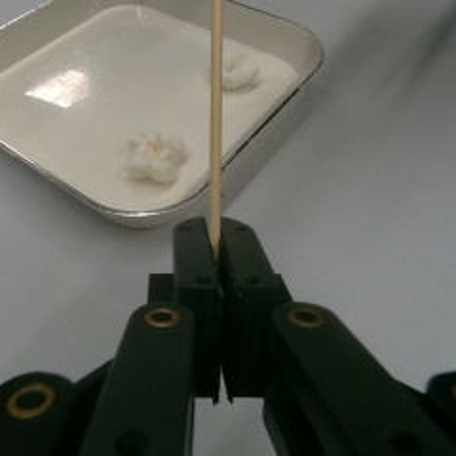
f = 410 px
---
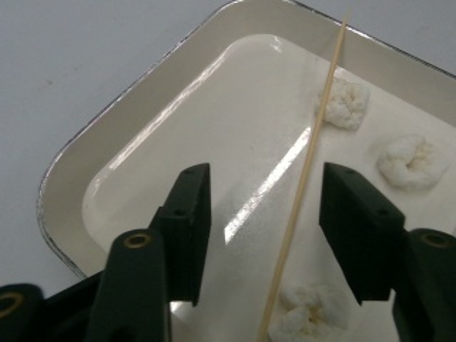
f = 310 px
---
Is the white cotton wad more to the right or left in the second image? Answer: right
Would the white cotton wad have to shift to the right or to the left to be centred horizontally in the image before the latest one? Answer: right
